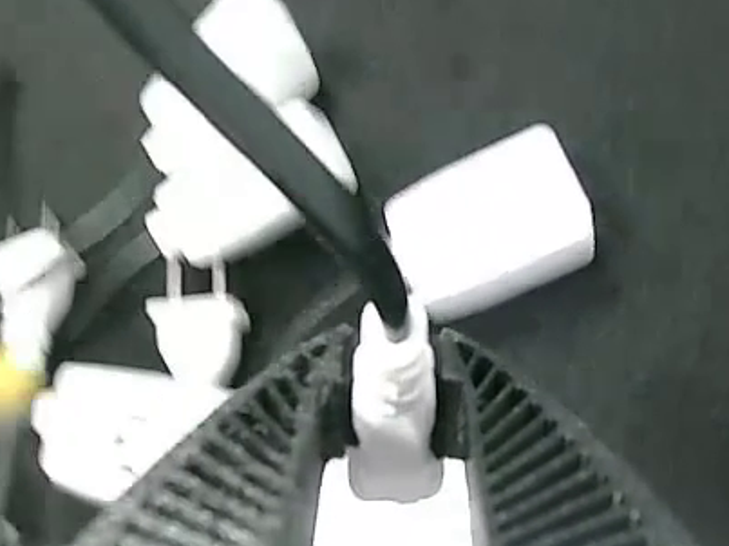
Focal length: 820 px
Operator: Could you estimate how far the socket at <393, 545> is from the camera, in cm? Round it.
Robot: 19 cm
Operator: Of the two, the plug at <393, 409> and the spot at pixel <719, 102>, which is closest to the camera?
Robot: The plug at <393, 409>
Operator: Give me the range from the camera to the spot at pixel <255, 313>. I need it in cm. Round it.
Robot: 23 cm
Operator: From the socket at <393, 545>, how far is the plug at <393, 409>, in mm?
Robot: 82 mm
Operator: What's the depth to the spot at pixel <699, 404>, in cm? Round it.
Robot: 19 cm
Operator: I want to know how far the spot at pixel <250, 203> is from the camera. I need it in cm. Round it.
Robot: 22 cm
